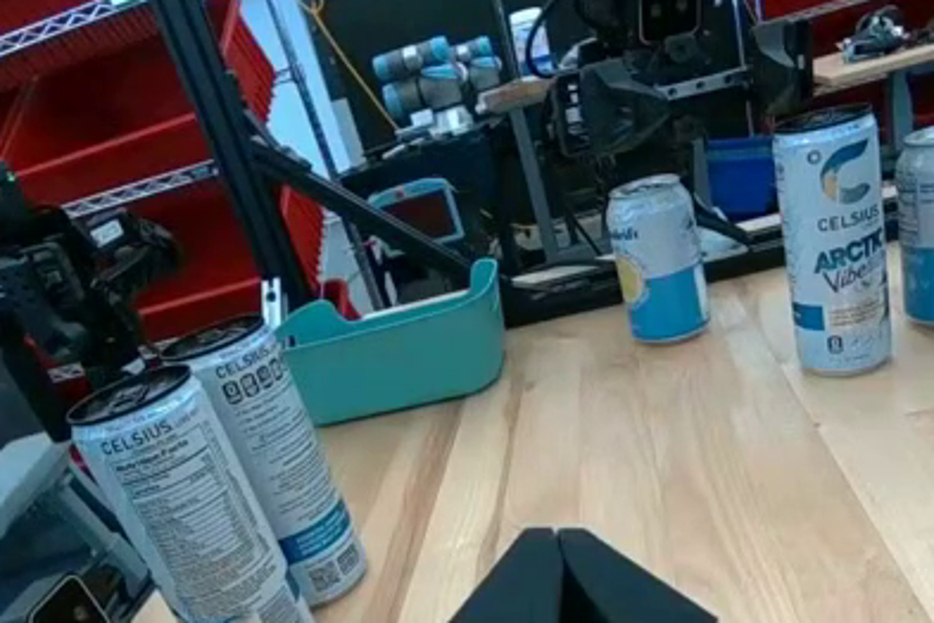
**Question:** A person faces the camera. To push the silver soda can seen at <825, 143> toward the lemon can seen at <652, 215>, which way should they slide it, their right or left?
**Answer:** right

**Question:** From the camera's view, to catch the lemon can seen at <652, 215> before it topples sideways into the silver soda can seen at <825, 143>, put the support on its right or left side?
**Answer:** right

